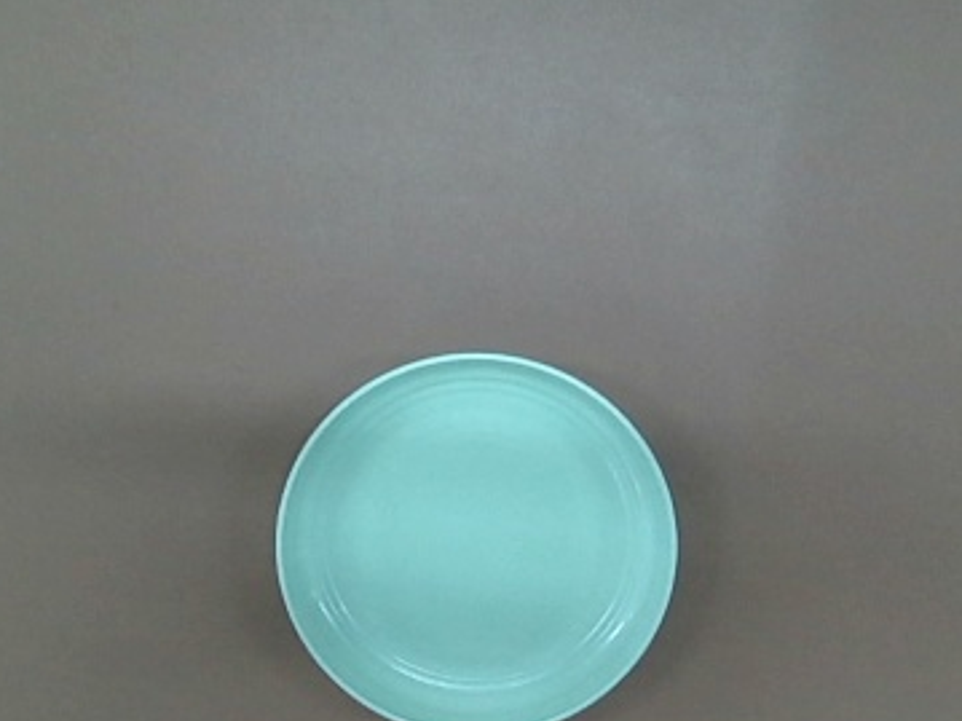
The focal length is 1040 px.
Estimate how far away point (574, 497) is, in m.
0.53
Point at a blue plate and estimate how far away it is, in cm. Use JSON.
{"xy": [478, 532], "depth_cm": 53.3}
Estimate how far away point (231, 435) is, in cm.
52.7
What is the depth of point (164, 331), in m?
0.52
